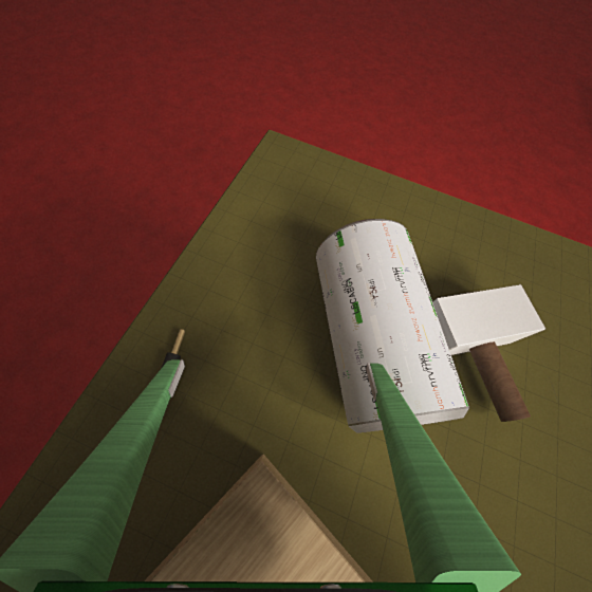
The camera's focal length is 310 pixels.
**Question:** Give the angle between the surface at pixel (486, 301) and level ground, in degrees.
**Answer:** About 0°.

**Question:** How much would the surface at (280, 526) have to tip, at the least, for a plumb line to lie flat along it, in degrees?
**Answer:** About 90°.

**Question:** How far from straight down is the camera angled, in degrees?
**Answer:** About 26°.

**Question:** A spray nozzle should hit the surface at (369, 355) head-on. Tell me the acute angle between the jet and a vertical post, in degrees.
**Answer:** About 41°.

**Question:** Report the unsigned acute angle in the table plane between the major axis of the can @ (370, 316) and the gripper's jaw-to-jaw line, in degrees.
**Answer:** About 82°.

